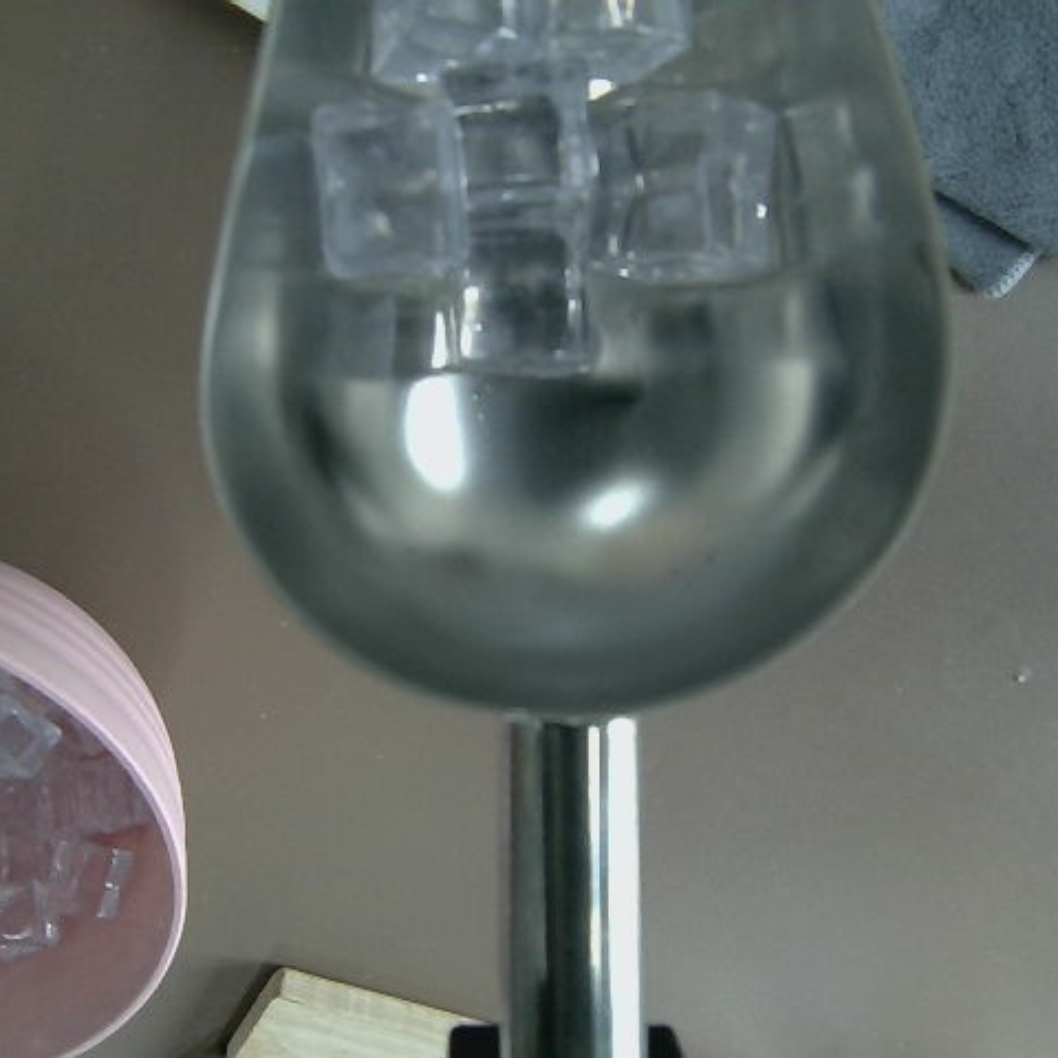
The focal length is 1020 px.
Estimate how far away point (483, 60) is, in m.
0.103
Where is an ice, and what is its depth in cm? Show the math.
Location: (386, 155)
Opposite edges: (383, 102), (398, 275)
Apparent size = sqrt((398 - 383)^2 + (275 - 102)^2) = 174 px
True size: about 1.8 cm
Depth = focal length * true size / apparent size = 1020 * 1.8 / 174 = 10.6 cm
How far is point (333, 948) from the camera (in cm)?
45.9
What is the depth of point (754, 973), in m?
0.489
